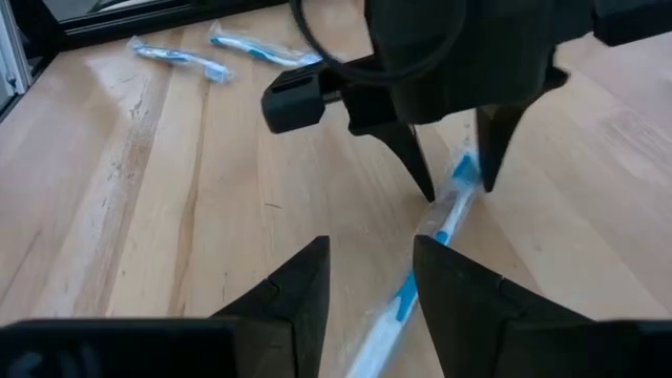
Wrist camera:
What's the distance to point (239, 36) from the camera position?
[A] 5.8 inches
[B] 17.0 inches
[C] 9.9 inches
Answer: B
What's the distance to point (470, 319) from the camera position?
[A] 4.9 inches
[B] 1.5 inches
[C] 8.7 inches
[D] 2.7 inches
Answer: D
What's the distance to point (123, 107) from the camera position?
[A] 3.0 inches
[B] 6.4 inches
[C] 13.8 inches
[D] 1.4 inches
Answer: C
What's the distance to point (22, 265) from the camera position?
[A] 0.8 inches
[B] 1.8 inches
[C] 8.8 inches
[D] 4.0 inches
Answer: C
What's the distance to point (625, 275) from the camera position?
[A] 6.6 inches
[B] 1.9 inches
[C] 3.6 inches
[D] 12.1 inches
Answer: A
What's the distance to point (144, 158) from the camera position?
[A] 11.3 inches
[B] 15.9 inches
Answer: A
